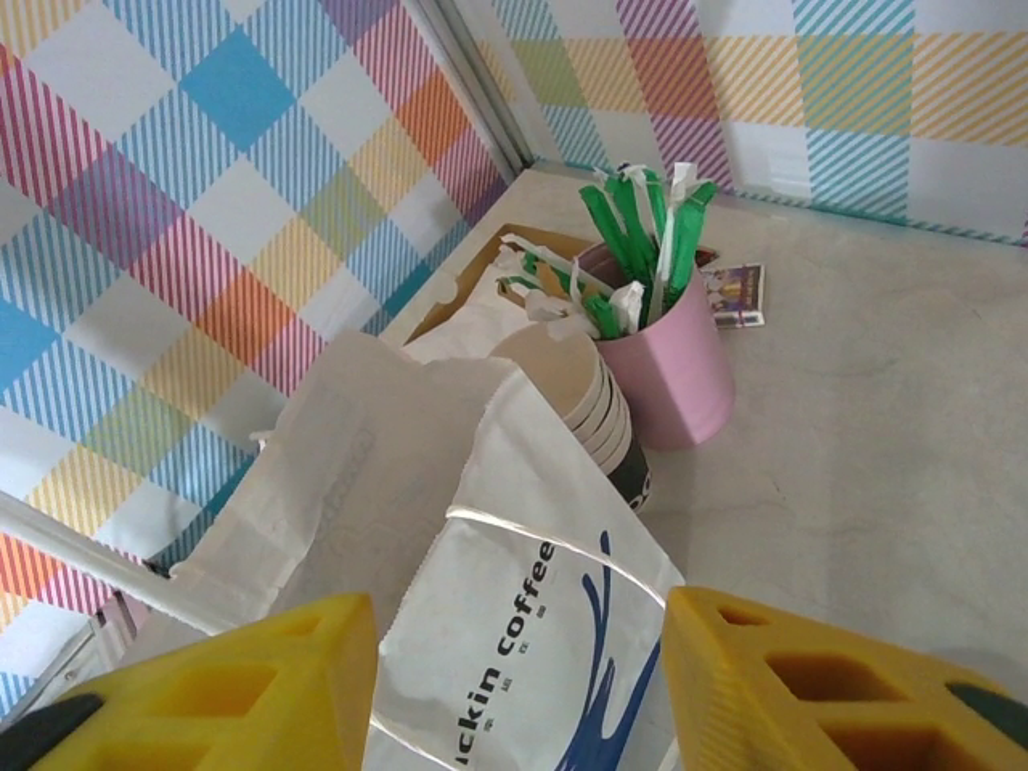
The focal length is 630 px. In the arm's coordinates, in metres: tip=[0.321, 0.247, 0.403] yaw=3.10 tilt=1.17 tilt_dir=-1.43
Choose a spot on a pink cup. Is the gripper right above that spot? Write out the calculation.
Pink cup: pixel (667, 362)
Spot straight below the gripper: below the image
Offset right in the image ≈ 0.003 m
Offset up in the image ≈ 0.262 m
Image right, in the arm's axes = (cos(yaw), sin(yaw)) = (cos(3.10), sin(3.10)) = (-0.999, 0.042)
Image up, in the arm's axes = (-sin(yaw), cos(yaw)) = (-0.042, -0.999)
Move = offset right * image right + offset up * image up = 0.003 * (-0.999, 0.042) + 0.262 * (-0.042, -0.999) = (-0.014, -0.262) m
Target = tip + move = (0.321, 0.247) + (-0.014, -0.262) = (0.307, -0.015) m
Distance to move = sqrt((-0.014)^2 + (-0.262)^2) = 0.262 m
Lined up (within 0.02 m)? 0.262 >= 0.02, so no
